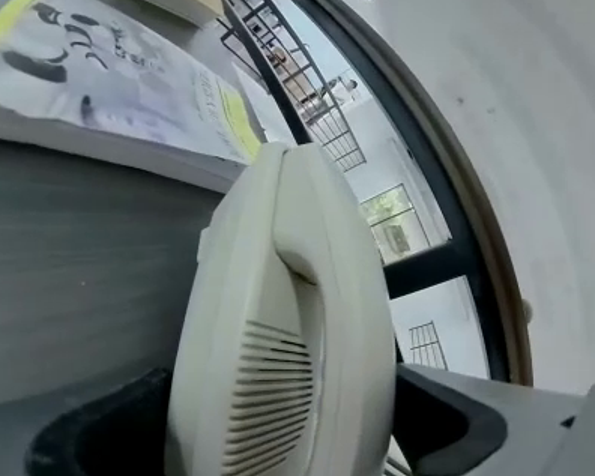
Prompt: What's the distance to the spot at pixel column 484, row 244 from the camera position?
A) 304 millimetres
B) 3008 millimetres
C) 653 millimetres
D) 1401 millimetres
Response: A

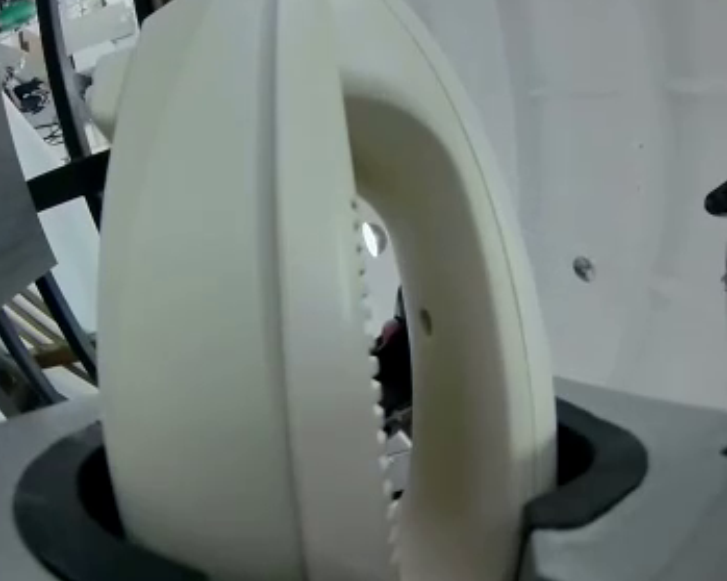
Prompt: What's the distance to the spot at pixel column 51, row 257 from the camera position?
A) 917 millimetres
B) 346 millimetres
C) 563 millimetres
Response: B

